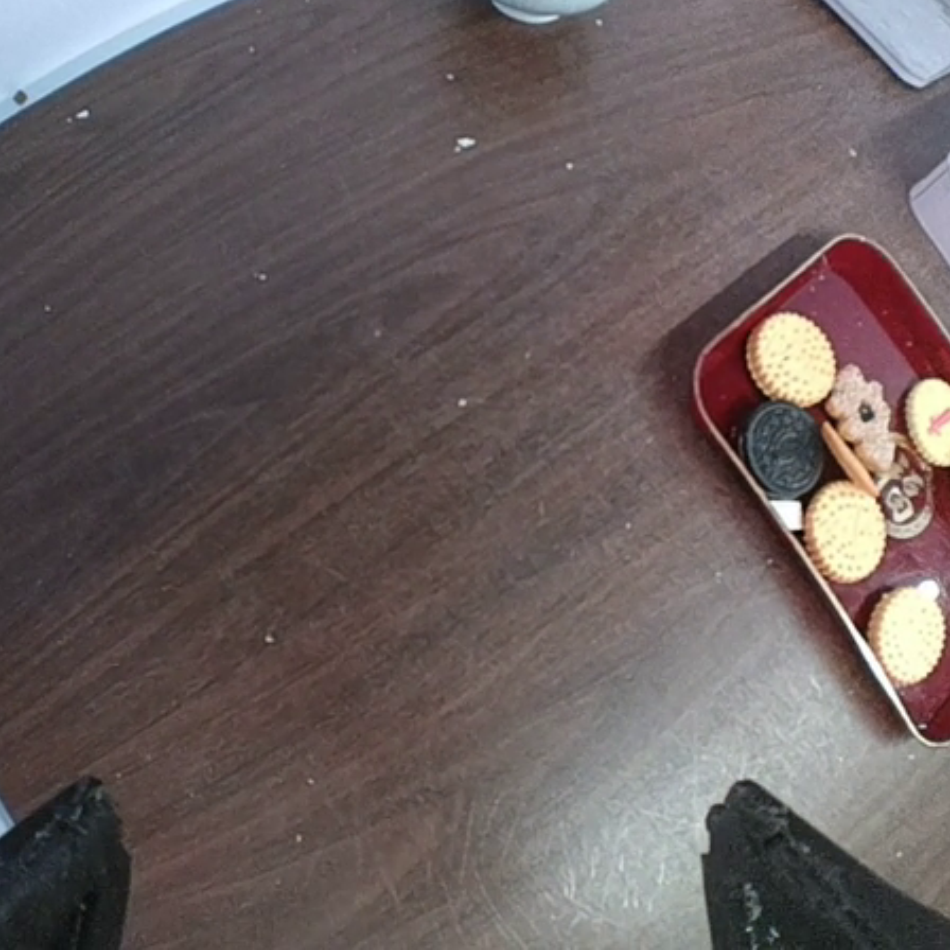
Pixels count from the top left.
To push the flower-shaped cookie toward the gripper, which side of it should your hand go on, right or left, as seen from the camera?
Right.
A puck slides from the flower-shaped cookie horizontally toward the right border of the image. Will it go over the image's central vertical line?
No.
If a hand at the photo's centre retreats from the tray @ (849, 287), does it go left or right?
Left.
